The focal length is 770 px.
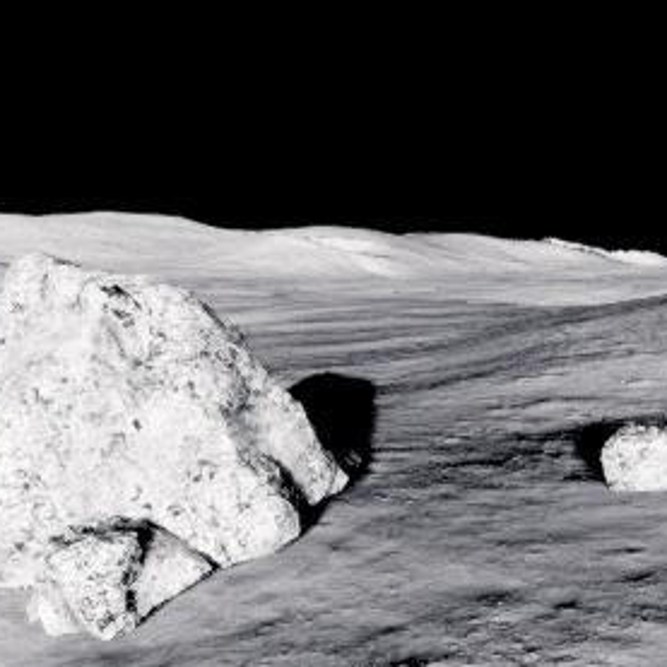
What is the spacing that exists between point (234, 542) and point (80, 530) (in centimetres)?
243

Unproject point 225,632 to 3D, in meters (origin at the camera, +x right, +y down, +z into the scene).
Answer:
(-1.61, 4.70, 12.12)

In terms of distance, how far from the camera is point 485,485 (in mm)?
16840

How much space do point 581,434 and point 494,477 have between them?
4.38 meters

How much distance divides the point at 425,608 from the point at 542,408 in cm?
1471

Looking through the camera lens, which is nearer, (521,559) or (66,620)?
(521,559)

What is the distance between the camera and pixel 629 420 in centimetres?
2123

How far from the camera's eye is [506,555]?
12276 millimetres

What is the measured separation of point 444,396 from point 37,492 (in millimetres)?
19603

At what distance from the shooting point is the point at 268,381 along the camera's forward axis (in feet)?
54.3

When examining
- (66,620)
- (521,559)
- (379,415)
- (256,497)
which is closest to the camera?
(521,559)

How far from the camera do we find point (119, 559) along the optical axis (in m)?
12.8

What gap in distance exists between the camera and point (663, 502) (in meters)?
13.6

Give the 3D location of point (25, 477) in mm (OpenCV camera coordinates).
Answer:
(-4769, 2460, 13613)

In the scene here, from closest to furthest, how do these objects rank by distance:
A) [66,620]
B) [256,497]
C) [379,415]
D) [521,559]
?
1. [521,559]
2. [66,620]
3. [256,497]
4. [379,415]

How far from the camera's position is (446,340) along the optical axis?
6518cm

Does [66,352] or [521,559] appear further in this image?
[66,352]

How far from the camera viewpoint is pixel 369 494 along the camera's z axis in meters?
17.6

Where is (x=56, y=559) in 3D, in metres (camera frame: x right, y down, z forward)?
(-4.14, 3.62, 12.84)

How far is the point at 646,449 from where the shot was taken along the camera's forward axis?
570 inches

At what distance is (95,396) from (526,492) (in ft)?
27.6

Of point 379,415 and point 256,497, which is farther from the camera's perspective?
point 379,415

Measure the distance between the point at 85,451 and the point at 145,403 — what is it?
136 centimetres
